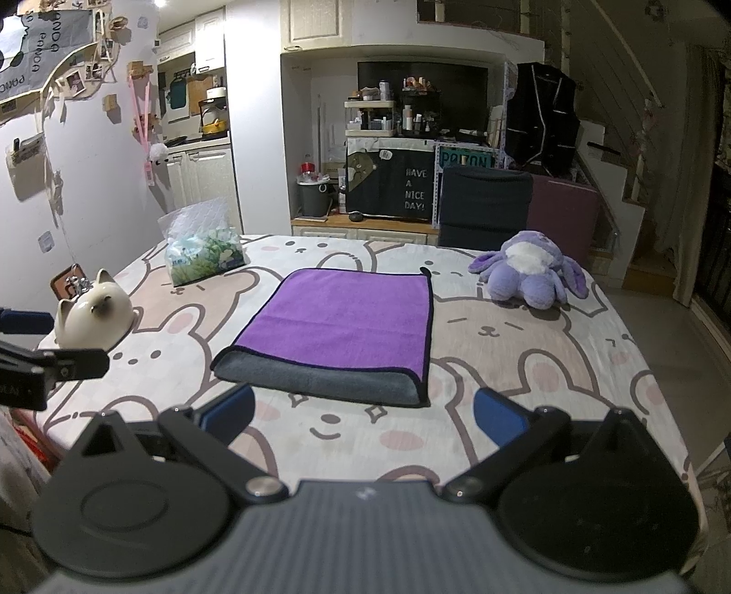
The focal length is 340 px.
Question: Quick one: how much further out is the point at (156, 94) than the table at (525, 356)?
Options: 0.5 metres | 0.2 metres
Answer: 0.5 metres

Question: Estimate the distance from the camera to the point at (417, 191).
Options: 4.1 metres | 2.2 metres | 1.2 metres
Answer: 2.2 metres

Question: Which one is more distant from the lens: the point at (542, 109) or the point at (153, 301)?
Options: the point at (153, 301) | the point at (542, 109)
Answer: the point at (542, 109)

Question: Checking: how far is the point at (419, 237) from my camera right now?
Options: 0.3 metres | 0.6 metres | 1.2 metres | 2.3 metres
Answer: 2.3 metres

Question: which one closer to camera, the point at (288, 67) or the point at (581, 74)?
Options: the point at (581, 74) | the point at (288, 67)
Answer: the point at (581, 74)

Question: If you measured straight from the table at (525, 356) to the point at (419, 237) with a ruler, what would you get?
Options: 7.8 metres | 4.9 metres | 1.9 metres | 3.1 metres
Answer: 1.9 metres

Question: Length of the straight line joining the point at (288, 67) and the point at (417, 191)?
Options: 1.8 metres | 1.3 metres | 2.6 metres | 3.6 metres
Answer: 1.3 metres

